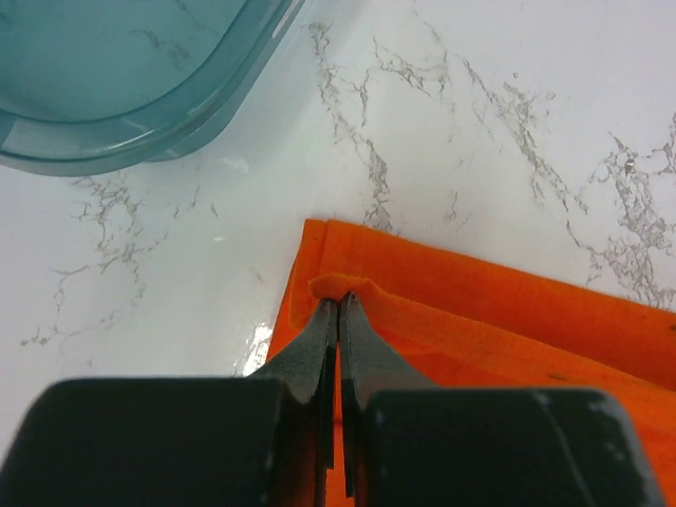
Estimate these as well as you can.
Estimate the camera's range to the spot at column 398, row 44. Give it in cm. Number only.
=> 25.8
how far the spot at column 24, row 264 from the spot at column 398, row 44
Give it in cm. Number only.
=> 25.4
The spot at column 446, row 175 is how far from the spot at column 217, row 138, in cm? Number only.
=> 13.7
